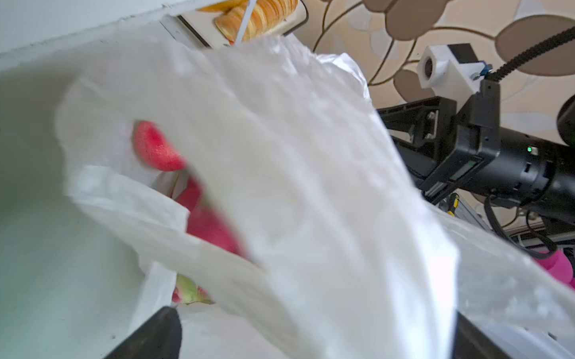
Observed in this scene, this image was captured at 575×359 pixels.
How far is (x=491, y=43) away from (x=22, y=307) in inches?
25.69

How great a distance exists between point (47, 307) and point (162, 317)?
0.239 meters

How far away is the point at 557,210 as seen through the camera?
7.36 inches

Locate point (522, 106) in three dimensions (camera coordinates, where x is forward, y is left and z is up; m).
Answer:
(0.427, -0.411, 0.120)

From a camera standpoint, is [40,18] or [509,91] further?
[509,91]

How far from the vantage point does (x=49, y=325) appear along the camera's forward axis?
247mm

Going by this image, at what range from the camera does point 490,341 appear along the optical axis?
72 mm

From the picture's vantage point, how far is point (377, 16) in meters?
0.477

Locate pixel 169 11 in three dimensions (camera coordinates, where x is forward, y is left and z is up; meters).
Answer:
(0.210, 0.090, 0.122)

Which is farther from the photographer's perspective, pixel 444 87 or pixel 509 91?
pixel 509 91

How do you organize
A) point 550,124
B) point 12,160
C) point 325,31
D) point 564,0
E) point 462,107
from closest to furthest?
point 462,107 → point 12,160 → point 564,0 → point 550,124 → point 325,31

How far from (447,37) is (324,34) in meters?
0.242

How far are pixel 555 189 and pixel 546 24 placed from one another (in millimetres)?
332

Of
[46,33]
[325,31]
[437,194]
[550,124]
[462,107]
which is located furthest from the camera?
[325,31]

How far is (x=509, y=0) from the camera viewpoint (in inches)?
14.16

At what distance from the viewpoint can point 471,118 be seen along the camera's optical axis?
17.8cm

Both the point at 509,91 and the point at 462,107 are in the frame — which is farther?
the point at 509,91

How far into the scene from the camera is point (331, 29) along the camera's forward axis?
543 mm

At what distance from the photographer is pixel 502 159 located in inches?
7.15

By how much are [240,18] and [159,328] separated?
0.438 meters

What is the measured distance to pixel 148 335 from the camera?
0.082 metres

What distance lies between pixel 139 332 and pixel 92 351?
23.4cm

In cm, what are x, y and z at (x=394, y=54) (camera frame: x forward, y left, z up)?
(49.9, -21.2, 23.0)
